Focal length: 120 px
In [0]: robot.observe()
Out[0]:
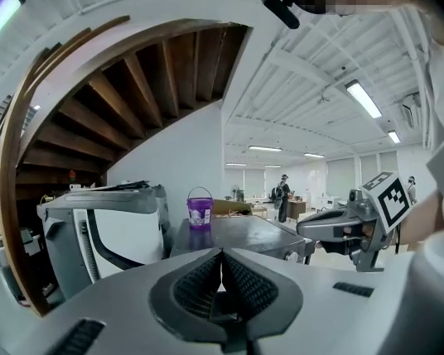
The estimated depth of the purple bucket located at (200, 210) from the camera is 69 centimetres.
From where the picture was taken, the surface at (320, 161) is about 488 centimetres away.
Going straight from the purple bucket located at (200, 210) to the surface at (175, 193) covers 117 centimetres.
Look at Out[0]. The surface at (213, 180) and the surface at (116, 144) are 141 centimetres apart.
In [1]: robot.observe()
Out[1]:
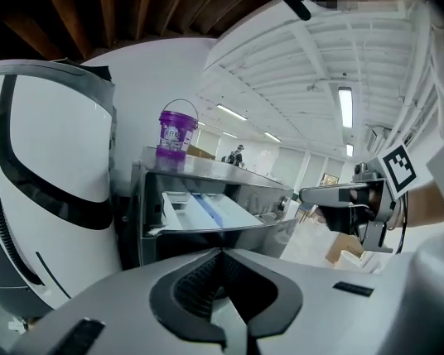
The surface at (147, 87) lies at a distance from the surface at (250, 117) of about 371 centimetres.
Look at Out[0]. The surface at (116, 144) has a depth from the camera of 125 centimetres.
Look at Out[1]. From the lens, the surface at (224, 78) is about 217 centimetres away.
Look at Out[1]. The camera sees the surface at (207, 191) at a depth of 25 centimetres.
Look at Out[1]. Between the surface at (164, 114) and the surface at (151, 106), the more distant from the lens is the surface at (151, 106).
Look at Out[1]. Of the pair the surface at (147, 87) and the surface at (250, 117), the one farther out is the surface at (250, 117).
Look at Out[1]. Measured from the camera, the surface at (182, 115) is 45 centimetres away.
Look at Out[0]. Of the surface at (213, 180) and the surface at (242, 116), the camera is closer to the surface at (213, 180).
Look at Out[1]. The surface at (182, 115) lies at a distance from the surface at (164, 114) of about 8 centimetres.
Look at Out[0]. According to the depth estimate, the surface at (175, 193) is 172 centimetres from the camera.
